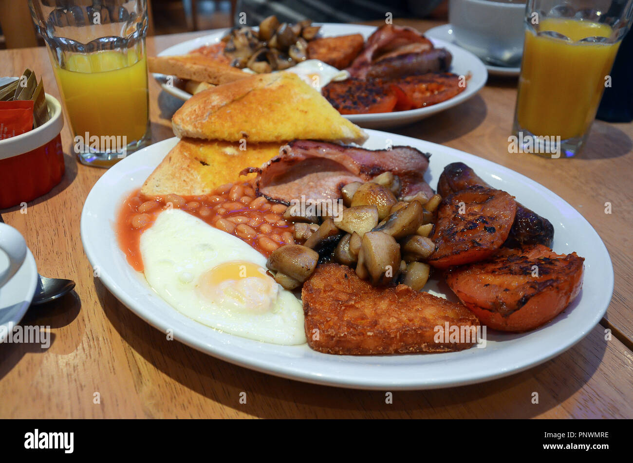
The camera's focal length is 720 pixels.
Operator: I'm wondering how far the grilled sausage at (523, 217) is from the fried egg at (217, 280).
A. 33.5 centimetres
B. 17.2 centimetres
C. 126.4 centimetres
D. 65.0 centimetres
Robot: B.
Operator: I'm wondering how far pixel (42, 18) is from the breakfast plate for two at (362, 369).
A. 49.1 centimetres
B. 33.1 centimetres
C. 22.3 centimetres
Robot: B.
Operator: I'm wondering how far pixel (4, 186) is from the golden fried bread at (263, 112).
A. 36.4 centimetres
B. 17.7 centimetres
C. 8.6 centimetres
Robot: B.
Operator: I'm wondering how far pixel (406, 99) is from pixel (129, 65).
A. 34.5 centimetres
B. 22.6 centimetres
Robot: B.
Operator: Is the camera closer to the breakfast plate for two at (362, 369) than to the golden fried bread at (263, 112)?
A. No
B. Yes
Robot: B.
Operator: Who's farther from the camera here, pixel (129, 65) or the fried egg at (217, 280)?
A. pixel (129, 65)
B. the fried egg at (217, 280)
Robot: A.
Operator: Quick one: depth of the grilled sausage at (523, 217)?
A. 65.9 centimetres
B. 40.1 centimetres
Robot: B.
